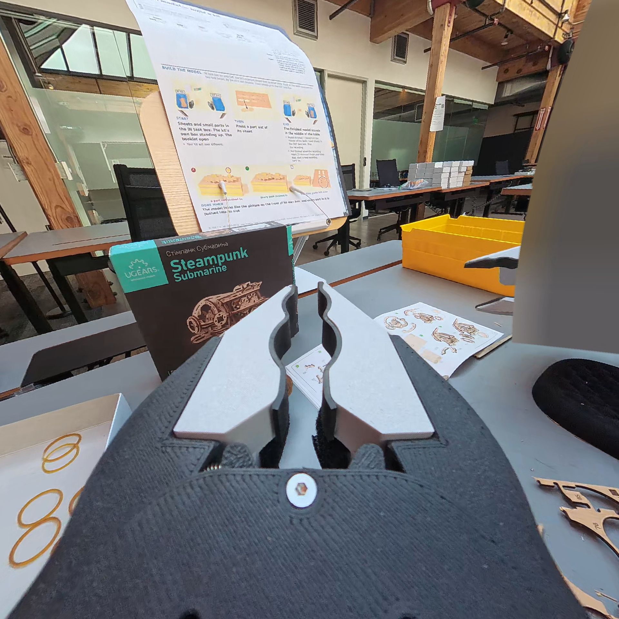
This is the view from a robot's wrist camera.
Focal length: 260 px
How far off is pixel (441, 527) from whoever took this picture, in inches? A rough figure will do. 2in
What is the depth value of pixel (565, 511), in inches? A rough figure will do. 7in
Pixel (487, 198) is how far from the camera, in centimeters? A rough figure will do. 416cm
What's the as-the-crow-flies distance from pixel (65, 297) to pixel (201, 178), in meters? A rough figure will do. 1.75m
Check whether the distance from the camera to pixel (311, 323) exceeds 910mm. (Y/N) N
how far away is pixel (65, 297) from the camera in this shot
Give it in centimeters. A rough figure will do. 156cm
